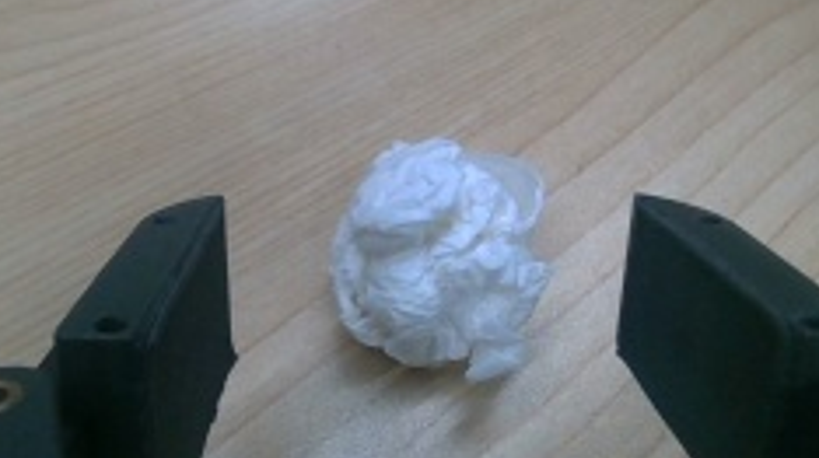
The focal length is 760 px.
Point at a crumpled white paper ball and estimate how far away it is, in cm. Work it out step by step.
Location: (439, 253)
Opposite edges: (337, 228), (543, 283)
Apparent span = √((543 - 337)² + (283 - 228)²) = 213 px
Real span ≈ 3.3 cm
Distance from the camera = focal length · real span / apparent span = 760 · 3.3 / 213 = 11.8 cm
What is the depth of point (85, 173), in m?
0.16
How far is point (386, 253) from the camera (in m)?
0.12
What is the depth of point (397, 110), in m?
0.17
